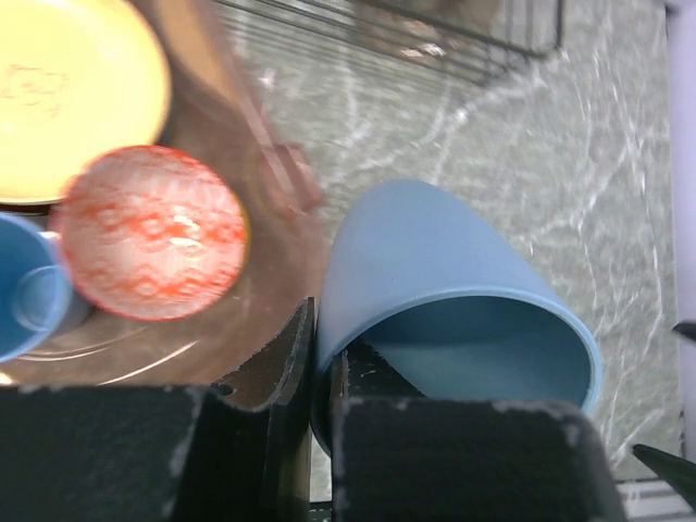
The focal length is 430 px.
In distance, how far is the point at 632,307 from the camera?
574mm

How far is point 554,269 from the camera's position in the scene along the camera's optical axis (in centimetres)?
53.5

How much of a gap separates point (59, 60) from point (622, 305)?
0.683m

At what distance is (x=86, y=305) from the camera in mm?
345

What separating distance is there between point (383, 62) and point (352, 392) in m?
0.485

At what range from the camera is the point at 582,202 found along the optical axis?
1.850 ft

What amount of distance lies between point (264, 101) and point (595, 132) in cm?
45.7

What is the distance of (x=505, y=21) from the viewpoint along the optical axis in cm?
55.4

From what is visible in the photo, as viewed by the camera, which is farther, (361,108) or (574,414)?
(361,108)

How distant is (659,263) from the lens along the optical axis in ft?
1.972

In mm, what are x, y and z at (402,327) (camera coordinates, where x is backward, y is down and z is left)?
(-175, 26, -23)

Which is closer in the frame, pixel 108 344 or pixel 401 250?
pixel 401 250

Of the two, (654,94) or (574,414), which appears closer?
(574,414)

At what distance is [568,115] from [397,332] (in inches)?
21.22

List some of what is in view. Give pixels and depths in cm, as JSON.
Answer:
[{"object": "blue cup", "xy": [457, 294], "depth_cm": 9.8}]

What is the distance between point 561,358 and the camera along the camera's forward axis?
0.130 metres

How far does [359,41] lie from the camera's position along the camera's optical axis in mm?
476

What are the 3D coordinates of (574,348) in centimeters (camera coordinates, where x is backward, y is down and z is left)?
(-12.2, 2.5, -6.6)
